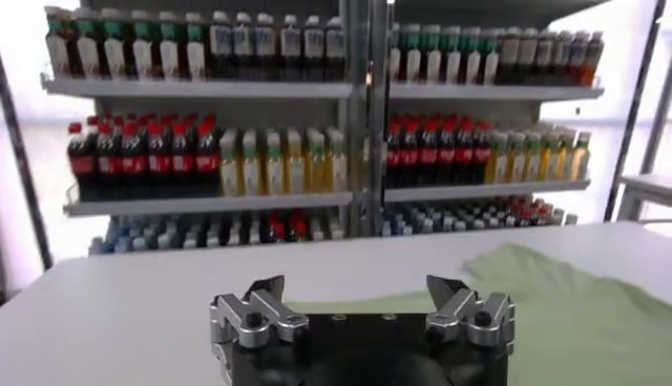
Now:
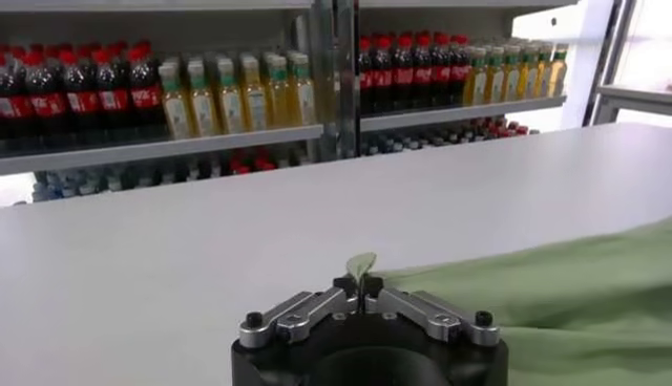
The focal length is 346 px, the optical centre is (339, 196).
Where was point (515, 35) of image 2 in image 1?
[542, 119]
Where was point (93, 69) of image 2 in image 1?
[170, 137]
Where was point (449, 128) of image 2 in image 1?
[474, 201]
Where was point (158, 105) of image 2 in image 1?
[215, 169]
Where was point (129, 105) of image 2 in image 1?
[193, 168]
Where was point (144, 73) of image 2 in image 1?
[208, 143]
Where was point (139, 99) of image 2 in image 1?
[201, 163]
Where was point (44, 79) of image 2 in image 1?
[134, 143]
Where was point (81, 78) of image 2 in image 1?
[161, 144]
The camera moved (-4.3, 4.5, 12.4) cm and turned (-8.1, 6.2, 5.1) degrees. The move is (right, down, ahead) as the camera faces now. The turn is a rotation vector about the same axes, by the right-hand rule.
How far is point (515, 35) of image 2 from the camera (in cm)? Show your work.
In image 1: (542, 119)
Lens distortion: small
With the camera's turn undone = (542, 119) rotated by (8.1, -6.2, -5.1) degrees = (493, 55)
Parallax in x = 493 - 515 = -22 px
Pixels from centre = 493 - 339 = 154 px
Depth = (focal length * move right - pixels from centre * move ahead) / parallax = (346 * (-4.3) - 154 * 12.4) / (-22) = (-1487.8 - 1909.6) / (-22) = -3397.4 / (-22) = 154.4 cm
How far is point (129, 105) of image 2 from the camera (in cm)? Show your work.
In image 1: (193, 168)
Lens distortion: small
With the camera's turn undone = (193, 168) rotated by (8.1, -6.2, -5.1) degrees = (139, 131)
Parallax in y = 131 - 105 = 26 px
Pixels from centre = 131 - 196 = -65 px
Depth = (focal length * move down - pixels from centre * move ahead) / parallax = (346 * 4.5 - (-65) * 12.4) / 26 = (1557 - (-806)) / 26 = 2363 / 26 = 90.9 cm
